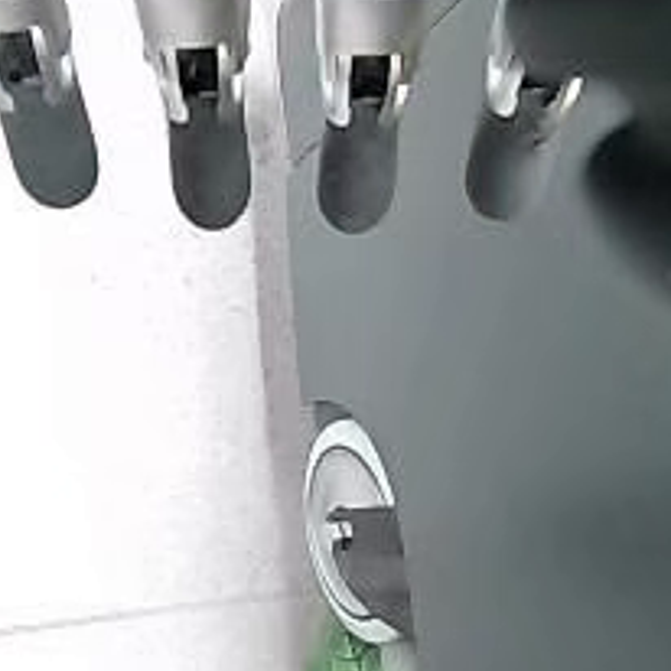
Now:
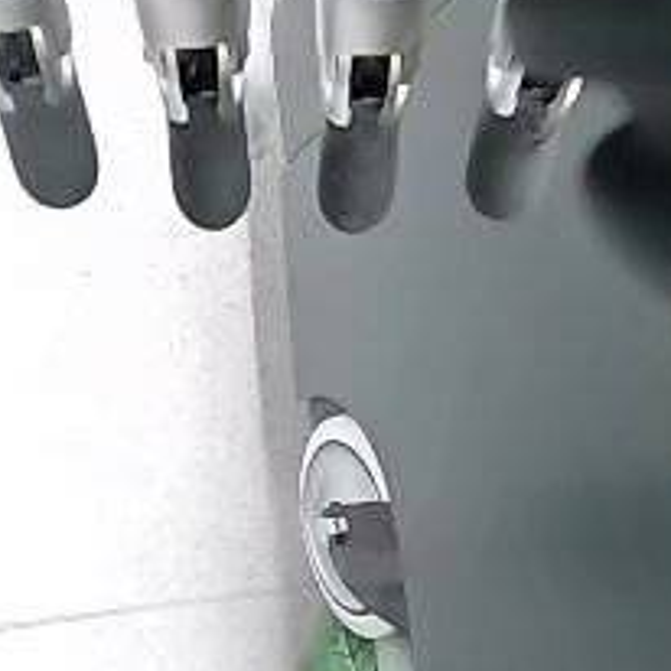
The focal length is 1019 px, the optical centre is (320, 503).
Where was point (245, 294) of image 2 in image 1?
[250, 298]
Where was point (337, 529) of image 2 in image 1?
[341, 534]
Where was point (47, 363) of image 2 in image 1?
[51, 366]
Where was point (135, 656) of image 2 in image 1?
[138, 660]
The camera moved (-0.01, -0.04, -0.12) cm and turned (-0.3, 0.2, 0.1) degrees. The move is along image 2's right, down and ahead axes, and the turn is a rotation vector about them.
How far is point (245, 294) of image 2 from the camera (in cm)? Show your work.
In image 1: (250, 298)
Lens distortion: small
Corrected for the turn = (250, 298) rotated by (0.3, -0.2, -0.1) degrees = (246, 293)
Shift in x = 246 − 245 = 1 px, too small to triangulate
Depth by eye ≈ 70.3 cm
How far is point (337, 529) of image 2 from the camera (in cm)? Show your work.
In image 1: (341, 534)
Lens distortion: small
Corrected for the turn = (341, 534) rotated by (0.3, -0.2, -0.1) degrees = (337, 529)
Shift in x = 337 − 337 = 0 px, too small to triangulate
Depth by eye ≈ 63.6 cm
